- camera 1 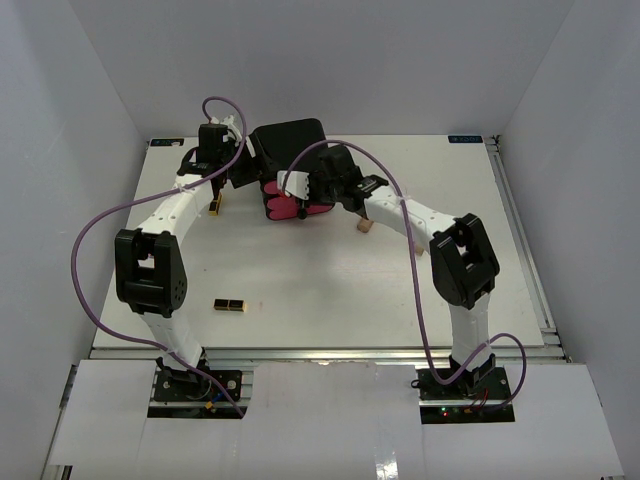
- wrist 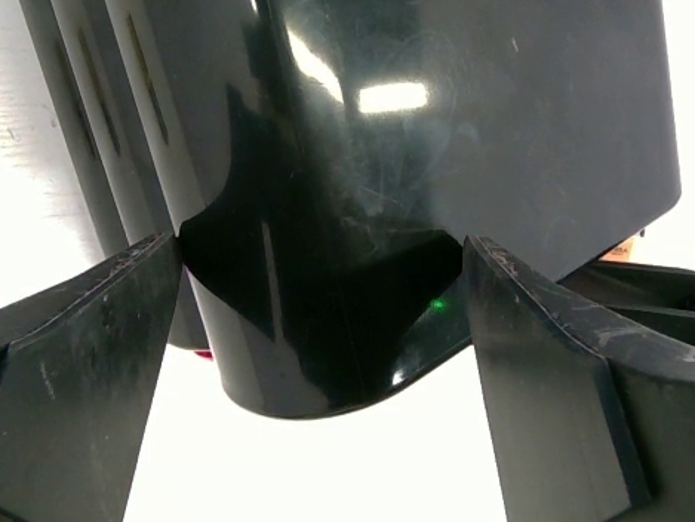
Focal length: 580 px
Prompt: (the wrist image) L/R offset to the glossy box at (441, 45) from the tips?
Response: Probably 3.1 cm right.

